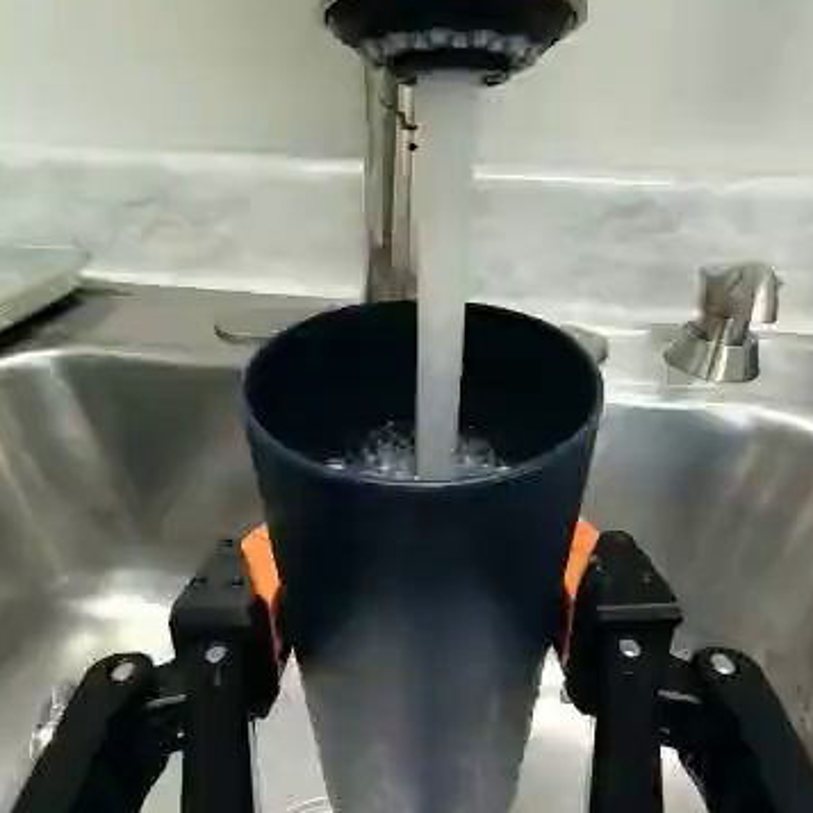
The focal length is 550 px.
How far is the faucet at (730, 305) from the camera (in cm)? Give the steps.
True span ≈ 6.7 cm
Edges: (705, 380), (745, 263)
Apparent span = √((745 − 705)² + (380 − 263)²) = 124 px
Distance = focal length × true span / apparent span = 550 × 6.7 / 124 = 29.7 cm
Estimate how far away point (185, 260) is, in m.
0.438
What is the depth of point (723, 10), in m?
0.326
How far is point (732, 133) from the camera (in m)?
0.359
